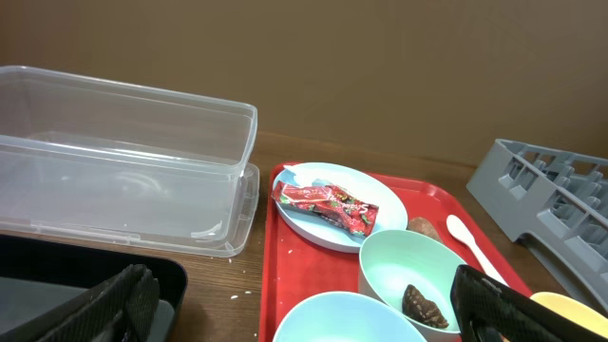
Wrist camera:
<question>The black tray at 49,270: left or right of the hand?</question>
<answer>left</answer>
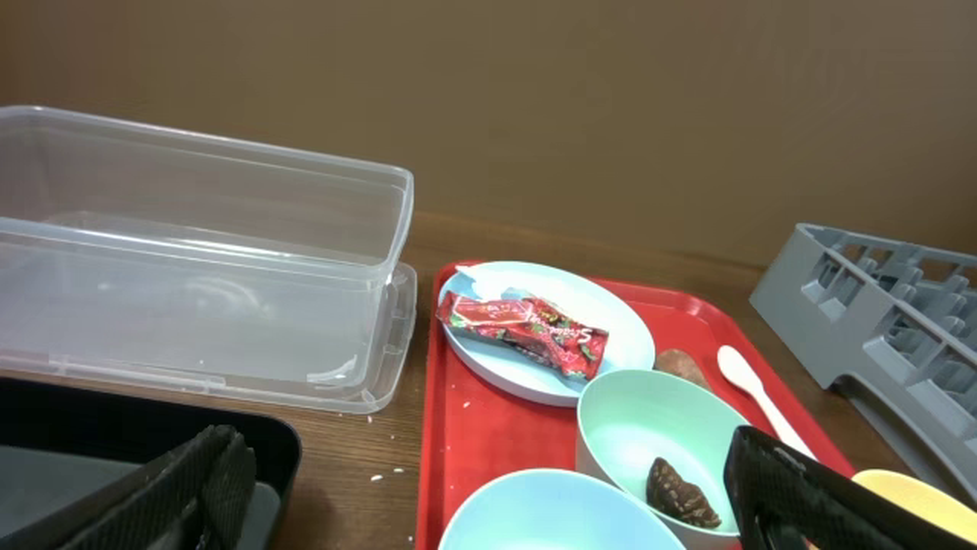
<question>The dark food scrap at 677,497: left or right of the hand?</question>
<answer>right</answer>
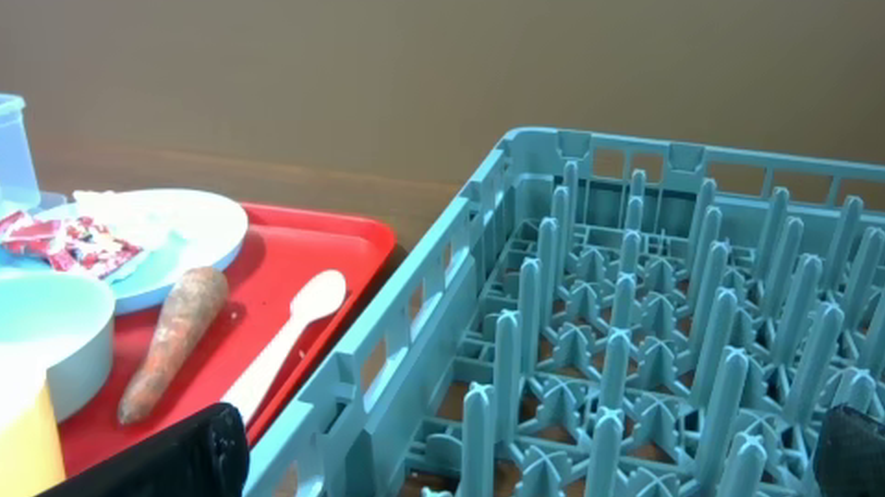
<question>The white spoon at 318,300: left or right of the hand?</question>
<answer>left</answer>
